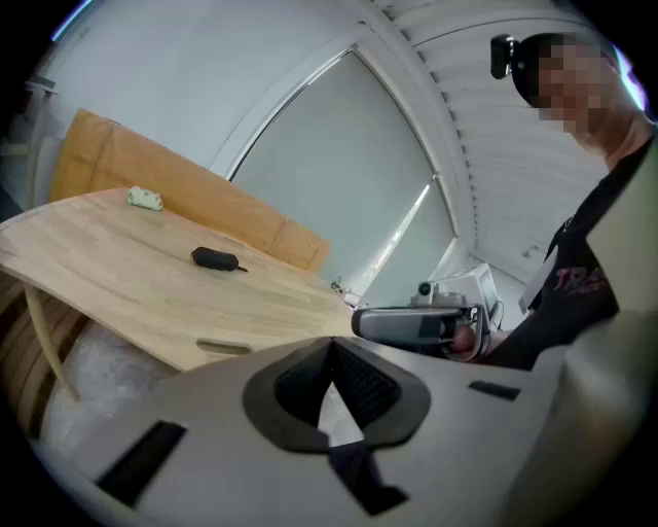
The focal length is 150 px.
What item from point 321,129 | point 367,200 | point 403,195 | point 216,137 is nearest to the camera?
point 216,137

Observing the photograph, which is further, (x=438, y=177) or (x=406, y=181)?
(x=438, y=177)

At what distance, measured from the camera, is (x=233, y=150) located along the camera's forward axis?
25.10 inches

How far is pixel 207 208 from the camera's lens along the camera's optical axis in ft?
2.15

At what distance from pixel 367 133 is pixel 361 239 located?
102.0 centimetres

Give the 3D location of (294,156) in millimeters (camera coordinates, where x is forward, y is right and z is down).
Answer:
(948, -244, -739)

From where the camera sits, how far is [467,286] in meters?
0.14

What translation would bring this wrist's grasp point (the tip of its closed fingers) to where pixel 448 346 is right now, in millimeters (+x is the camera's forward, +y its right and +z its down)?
(16, 116, 34)

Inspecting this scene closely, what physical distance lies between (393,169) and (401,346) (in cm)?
179.4

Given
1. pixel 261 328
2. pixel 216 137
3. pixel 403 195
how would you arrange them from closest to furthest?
pixel 261 328 → pixel 216 137 → pixel 403 195

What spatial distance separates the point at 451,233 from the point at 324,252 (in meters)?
3.15

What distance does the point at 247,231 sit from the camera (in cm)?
82.6

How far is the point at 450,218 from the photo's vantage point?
245.7cm

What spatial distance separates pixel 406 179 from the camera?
5.209ft

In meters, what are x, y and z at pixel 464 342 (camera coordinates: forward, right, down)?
(0.118, 0.137, 0.081)

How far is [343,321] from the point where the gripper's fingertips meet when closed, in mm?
669

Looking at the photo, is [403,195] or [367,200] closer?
[367,200]

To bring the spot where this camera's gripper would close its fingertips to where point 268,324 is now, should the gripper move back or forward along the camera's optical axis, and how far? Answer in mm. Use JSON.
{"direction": "forward", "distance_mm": 297}

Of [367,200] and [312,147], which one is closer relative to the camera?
[312,147]

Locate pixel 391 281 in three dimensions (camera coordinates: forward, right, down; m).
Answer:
(2.178, 0.905, 0.277)

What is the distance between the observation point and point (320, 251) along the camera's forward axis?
1181 millimetres

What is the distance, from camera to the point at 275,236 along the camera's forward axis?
938 millimetres

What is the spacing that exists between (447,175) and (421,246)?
1.17 metres

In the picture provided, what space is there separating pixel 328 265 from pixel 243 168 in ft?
3.49

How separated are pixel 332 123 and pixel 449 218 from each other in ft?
9.05

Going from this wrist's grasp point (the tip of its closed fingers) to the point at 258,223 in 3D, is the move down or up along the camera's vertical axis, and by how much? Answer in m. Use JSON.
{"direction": "up", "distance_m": 0.281}

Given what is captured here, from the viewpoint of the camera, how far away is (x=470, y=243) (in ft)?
9.98
